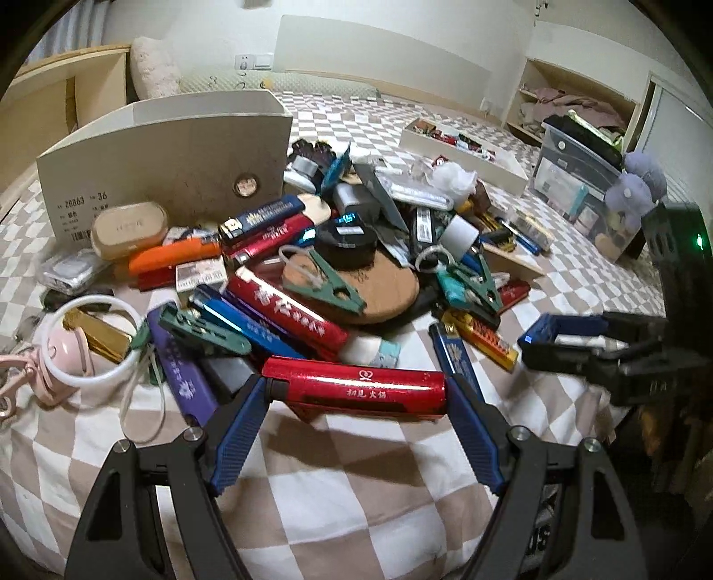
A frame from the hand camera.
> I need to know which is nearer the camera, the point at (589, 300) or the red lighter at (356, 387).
the red lighter at (356, 387)
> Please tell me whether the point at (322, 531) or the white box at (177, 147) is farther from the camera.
the white box at (177, 147)
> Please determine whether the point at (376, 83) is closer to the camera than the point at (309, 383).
no
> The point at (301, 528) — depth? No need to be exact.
4 inches
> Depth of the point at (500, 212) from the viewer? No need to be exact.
14 inches
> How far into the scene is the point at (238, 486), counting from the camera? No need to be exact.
4 inches
